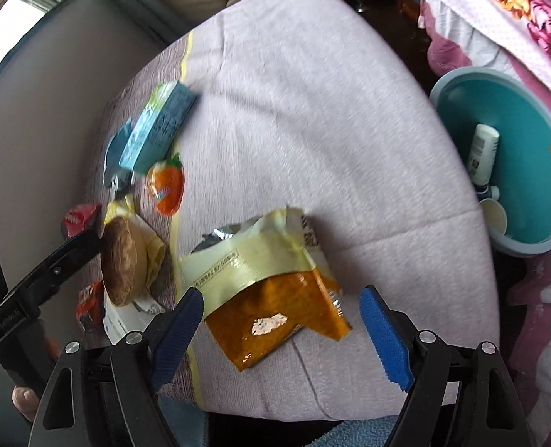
Input: How far does the camera sit from the crumpled yellow-and-orange foil snack bag, in cm? Digits only.
Output: 12.1
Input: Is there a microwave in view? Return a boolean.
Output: false
Input: Given 8.7 cm, is pixel [418, 270] nearer the camera than that? Return a boolean.
Output: false
